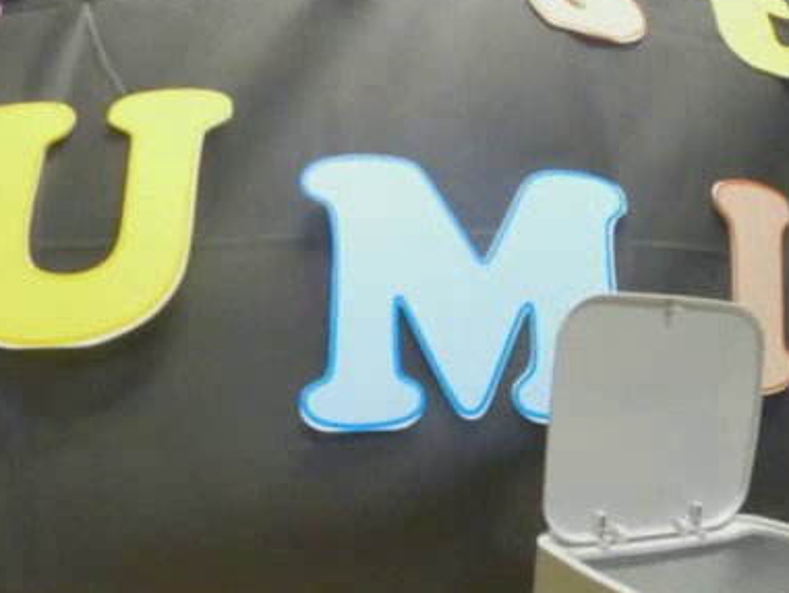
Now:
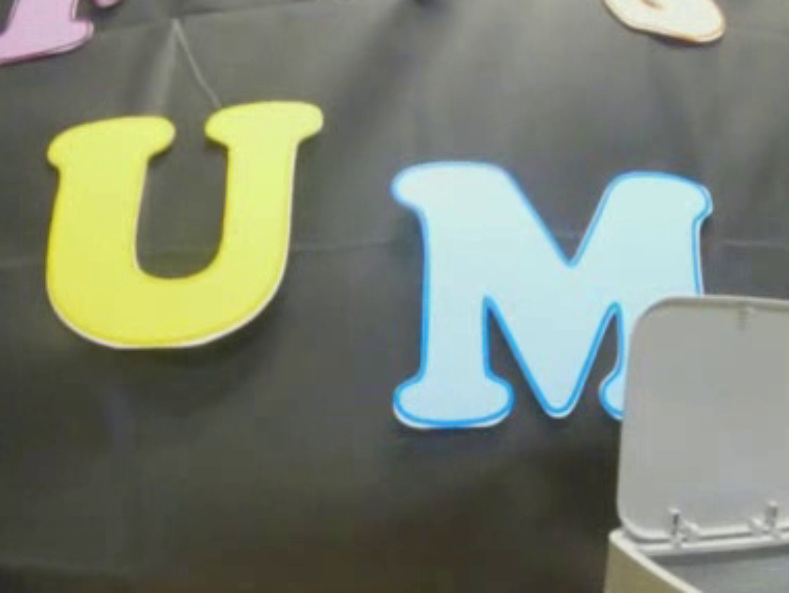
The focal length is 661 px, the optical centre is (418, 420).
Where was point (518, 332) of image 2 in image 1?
[430, 331]
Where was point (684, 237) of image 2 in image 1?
[598, 236]
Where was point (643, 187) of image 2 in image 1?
[557, 185]
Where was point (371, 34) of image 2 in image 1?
[287, 23]
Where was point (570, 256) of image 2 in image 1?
[483, 253]
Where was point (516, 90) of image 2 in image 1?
[432, 84]
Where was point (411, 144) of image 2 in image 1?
[322, 136]
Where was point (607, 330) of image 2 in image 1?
[521, 329]
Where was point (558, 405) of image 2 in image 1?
[470, 406]
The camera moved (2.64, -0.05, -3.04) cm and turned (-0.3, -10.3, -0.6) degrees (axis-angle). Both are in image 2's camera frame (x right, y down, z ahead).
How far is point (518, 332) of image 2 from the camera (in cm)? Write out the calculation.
In image 1: (430, 331)
Lens distortion: too large to triangulate
Depth by eye ≈ 74.4 cm
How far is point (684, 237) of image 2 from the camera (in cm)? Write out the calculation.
In image 1: (598, 236)
Lens distortion: too large to triangulate
Depth by eye ≈ 74.8 cm
